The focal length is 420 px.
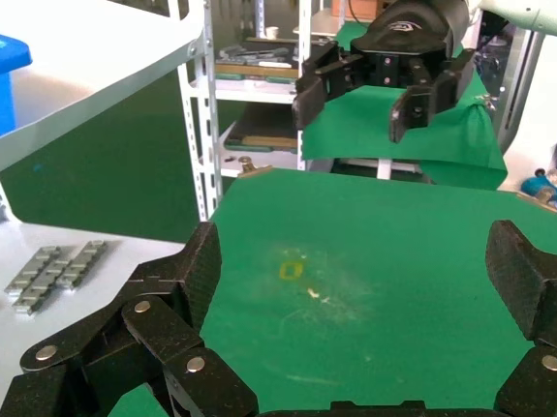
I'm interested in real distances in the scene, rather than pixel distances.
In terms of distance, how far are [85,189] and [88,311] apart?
1.685 m

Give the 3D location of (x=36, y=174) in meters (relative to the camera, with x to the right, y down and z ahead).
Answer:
(-1.263, -0.179, 2.348)

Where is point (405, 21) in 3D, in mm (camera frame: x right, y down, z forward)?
(109, -160, 350)

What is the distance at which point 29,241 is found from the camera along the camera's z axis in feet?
2.798

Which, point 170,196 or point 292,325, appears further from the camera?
point 170,196

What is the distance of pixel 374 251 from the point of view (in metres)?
0.620

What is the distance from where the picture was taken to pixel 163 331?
0.338ft

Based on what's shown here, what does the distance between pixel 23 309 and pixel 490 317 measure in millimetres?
681

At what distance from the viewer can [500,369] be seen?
445 millimetres

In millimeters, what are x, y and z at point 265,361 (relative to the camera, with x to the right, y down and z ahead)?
(-12, 167, 464)

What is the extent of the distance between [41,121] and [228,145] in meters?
1.408

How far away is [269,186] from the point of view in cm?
77.0

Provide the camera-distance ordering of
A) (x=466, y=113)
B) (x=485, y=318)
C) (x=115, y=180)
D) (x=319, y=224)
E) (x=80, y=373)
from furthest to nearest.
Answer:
(x=115, y=180)
(x=466, y=113)
(x=319, y=224)
(x=485, y=318)
(x=80, y=373)

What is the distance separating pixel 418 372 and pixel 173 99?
314.2 cm

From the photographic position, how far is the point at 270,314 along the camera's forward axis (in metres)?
0.521

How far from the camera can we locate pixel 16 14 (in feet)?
1.751

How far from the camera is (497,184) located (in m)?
1.205

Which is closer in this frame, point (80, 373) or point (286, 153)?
point (80, 373)

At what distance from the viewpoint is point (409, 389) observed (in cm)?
42.9

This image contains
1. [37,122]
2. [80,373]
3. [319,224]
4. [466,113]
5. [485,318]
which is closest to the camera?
[80,373]

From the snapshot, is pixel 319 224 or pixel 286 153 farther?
pixel 286 153

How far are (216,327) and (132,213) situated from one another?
1656 millimetres

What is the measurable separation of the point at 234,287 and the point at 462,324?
0.292 meters
